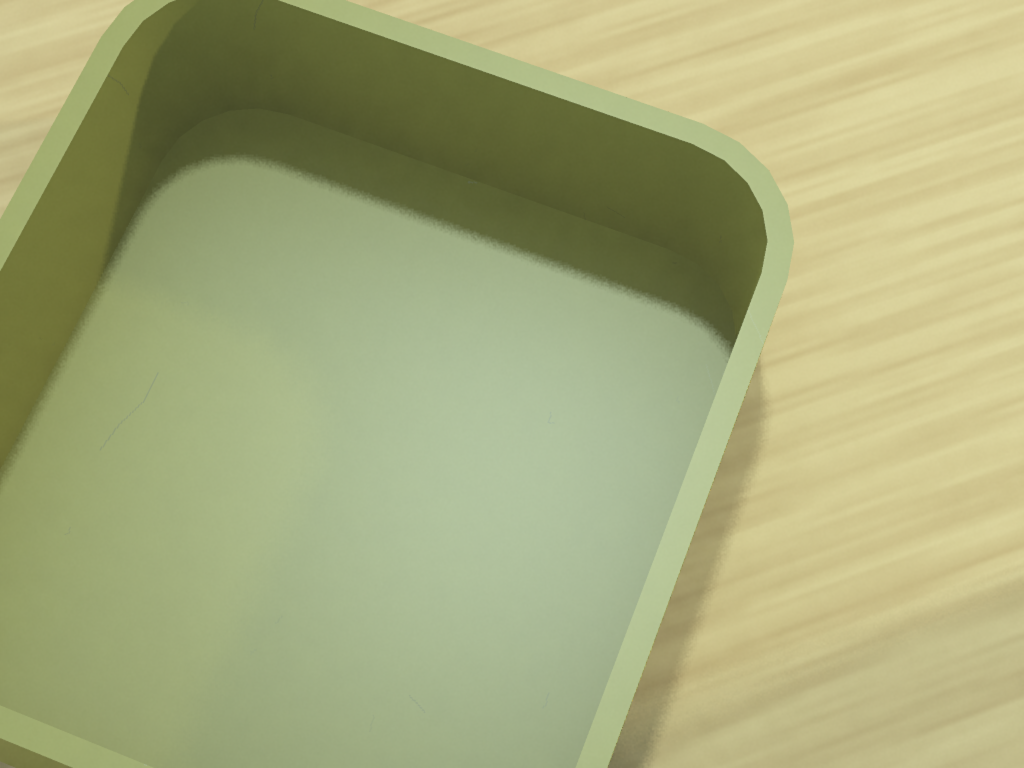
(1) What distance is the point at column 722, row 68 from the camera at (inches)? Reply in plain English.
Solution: Its depth is about 17.8 inches.
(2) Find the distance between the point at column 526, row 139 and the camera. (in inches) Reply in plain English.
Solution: Looks like 16.1 inches.
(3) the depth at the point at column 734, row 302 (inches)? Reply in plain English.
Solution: The depth is 16.5 inches.
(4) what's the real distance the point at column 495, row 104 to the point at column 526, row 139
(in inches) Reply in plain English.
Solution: About 0.5 inches.
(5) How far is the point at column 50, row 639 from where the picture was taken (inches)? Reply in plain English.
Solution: Approximately 15.5 inches.
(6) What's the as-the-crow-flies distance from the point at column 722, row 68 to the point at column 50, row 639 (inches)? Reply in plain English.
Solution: I'd say 8.2 inches.
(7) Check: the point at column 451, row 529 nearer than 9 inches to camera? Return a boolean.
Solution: false
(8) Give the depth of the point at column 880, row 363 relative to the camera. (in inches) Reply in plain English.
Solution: It's 16.6 inches away.
